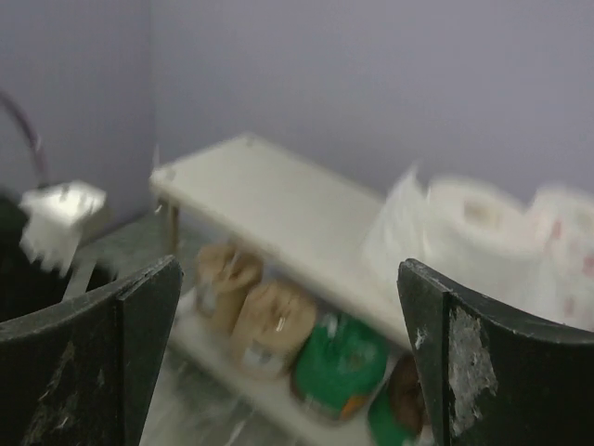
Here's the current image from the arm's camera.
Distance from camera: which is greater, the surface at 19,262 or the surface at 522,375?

the surface at 19,262

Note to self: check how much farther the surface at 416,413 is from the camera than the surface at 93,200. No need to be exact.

0.11 meters

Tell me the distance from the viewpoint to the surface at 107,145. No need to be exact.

0.75 meters

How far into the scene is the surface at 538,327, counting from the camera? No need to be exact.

0.08 meters

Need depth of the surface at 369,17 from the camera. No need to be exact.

0.51 meters

